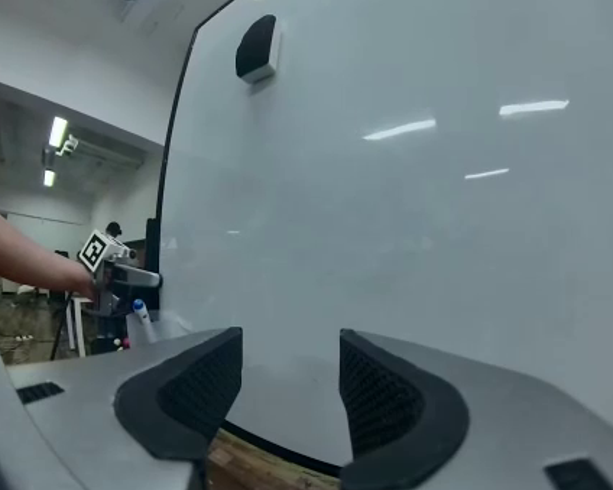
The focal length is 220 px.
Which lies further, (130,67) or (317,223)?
(130,67)

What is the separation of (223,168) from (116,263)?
259mm

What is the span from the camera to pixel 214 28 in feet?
1.008

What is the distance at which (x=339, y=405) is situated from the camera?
0.185 meters

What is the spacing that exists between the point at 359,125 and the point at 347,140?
0.74 inches

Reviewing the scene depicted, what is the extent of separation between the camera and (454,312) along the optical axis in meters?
0.149

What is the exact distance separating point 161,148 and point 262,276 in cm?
228.3

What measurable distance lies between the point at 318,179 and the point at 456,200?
12.0 cm

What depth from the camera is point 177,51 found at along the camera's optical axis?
166.4 centimetres

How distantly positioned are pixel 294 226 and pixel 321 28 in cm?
25.7

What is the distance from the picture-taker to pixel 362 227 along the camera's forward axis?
184mm

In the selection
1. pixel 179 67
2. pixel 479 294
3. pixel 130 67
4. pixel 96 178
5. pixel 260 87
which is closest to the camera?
pixel 479 294

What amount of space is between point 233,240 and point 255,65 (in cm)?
23.2

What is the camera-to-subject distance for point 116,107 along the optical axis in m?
1.259

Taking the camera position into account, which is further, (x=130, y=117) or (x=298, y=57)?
(x=130, y=117)

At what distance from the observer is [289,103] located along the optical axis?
22.0cm

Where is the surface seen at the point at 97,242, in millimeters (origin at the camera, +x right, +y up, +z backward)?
(-368, -3, -293)

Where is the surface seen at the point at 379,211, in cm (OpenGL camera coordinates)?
(6.1, 2.7, -17.7)

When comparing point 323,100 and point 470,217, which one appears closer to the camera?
point 470,217

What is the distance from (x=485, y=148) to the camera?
0.449ft

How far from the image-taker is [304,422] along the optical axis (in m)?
0.199

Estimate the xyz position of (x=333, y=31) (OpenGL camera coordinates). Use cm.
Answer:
(3.8, 25.7, -19.4)

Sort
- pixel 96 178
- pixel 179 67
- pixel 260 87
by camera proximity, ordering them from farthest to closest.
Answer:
1. pixel 96 178
2. pixel 179 67
3. pixel 260 87
